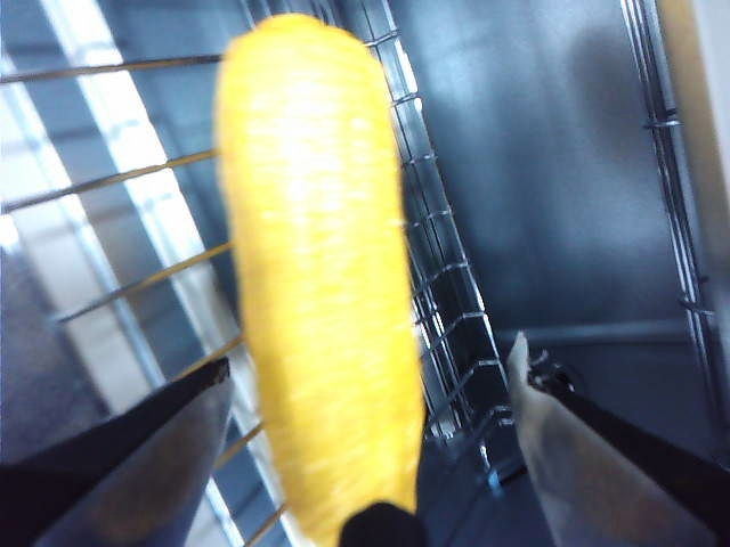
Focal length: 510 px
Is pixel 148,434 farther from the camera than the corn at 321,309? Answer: No
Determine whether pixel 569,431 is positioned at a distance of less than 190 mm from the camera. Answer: Yes
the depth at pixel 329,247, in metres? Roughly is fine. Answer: 0.12 m
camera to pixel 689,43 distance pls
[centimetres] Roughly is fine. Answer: 14 cm
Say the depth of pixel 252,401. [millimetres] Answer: 197 mm
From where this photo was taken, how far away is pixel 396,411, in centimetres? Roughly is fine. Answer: 12 cm
